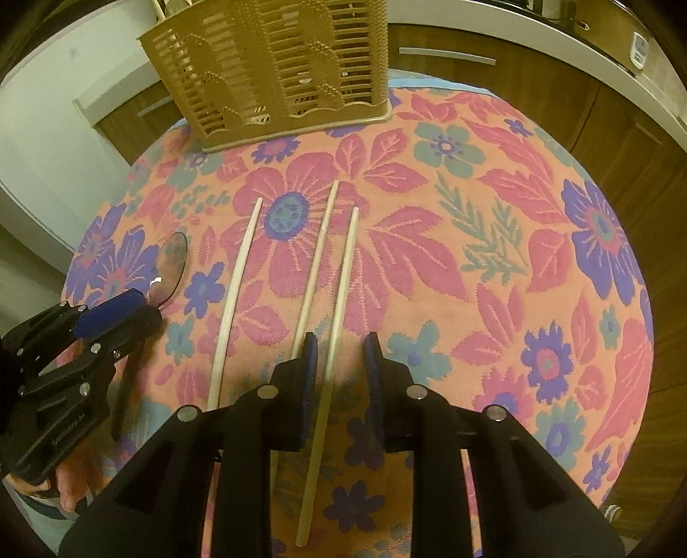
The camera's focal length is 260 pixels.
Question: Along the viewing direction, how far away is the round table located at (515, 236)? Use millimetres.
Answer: 141

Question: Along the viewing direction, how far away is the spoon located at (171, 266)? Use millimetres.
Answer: 164

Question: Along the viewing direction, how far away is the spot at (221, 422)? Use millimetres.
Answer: 66

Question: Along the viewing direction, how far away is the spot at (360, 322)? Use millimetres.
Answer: 134

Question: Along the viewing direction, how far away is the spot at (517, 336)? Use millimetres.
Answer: 119

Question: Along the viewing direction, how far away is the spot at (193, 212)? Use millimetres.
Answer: 181

